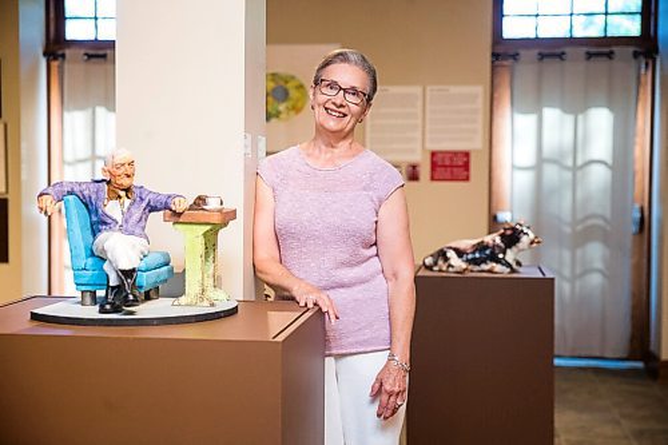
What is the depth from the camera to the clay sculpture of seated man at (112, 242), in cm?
180.2
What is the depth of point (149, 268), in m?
1.747
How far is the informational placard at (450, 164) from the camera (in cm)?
591.4
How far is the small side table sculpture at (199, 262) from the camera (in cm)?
181.2
